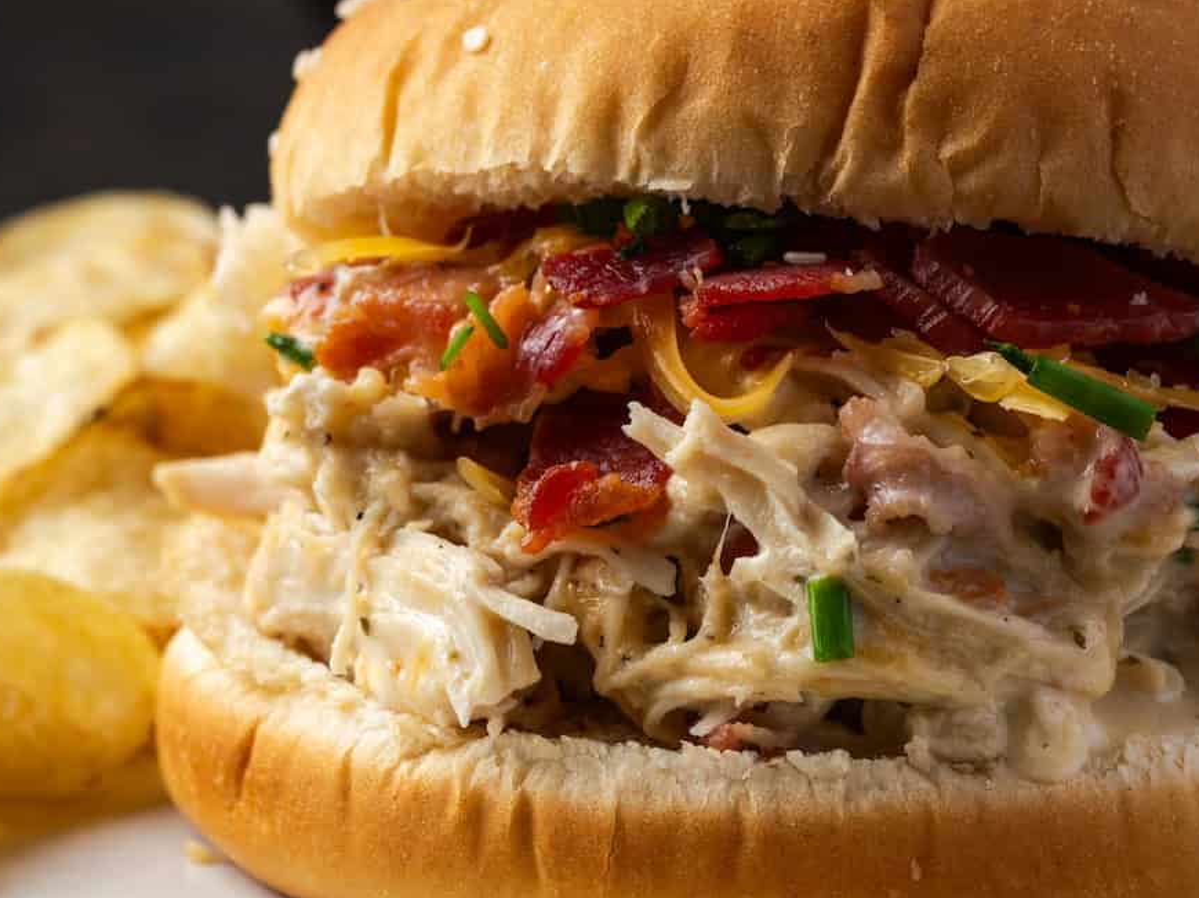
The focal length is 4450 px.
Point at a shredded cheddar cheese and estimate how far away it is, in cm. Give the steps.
Position in the image: (685, 377)
Edge pixels: (632, 322), (766, 407)
Apparent size = √((766 - 632)² + (407 - 322)²) = 159 px
Physical size ≈ 1.5 cm
Distance from the camera = focal length × physical size / apparent size = 4450 × 1.5 / 159 = 42.0 cm
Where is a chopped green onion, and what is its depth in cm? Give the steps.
Position in the image: (1083, 392)
Edge pixels: (995, 346), (1154, 426)
Apparent size = √((1154 - 995)² + (426 - 346)²) = 178 px
Physical size ≈ 1.6 cm
Distance from the camera = focal length × physical size / apparent size = 4450 × 1.6 / 178 = 40.0 cm
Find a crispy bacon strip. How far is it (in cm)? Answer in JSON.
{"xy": [1057, 293], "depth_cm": 41.5}
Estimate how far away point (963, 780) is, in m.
0.401
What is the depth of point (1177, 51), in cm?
41.6
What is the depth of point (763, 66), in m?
0.409
